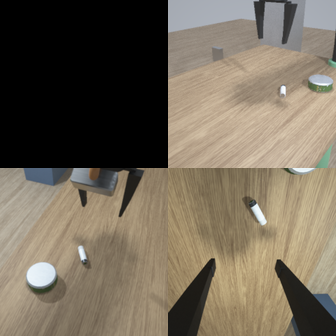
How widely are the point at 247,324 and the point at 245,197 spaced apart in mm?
684

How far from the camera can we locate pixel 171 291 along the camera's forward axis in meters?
0.460

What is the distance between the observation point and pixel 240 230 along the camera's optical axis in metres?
0.333

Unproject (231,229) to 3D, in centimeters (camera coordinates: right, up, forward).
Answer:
(-5.9, 6.4, 33.0)

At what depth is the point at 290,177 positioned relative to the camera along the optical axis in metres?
0.274

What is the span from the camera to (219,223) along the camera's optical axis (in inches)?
12.47

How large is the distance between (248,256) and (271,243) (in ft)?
0.276

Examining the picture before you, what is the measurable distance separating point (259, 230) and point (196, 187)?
0.190 meters

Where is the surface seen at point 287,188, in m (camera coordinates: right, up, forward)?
(0.081, 0.149, 0.286)

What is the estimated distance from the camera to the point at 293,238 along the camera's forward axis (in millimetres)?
363

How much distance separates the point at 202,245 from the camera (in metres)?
0.351

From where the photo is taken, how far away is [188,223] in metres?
0.308

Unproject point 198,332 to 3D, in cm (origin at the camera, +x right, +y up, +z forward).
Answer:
(-34.1, -51.1, 69.4)

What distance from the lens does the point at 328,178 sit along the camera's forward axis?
0.283 meters

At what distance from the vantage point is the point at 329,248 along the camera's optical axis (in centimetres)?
132.2
